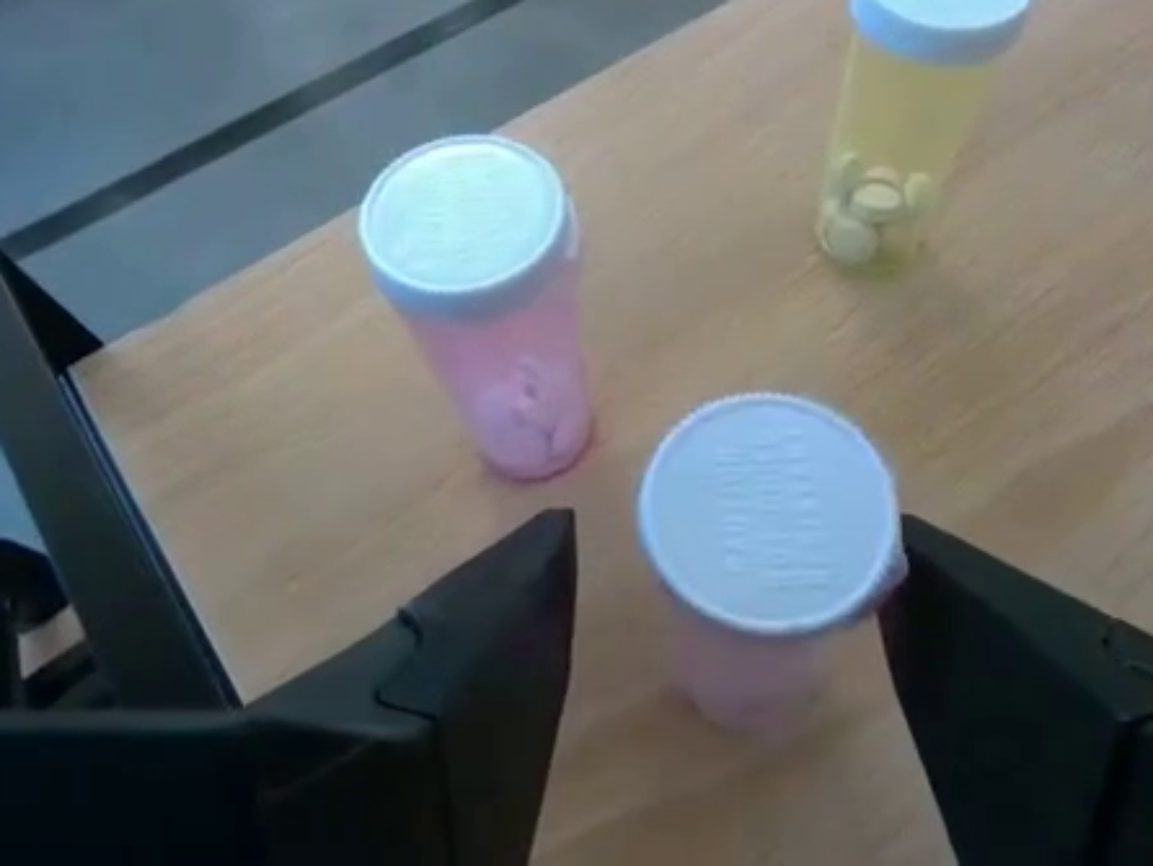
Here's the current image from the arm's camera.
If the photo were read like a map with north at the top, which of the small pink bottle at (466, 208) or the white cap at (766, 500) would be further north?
the small pink bottle
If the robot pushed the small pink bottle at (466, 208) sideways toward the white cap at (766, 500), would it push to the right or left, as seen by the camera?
right
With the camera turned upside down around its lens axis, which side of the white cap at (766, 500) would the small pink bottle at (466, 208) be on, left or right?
right
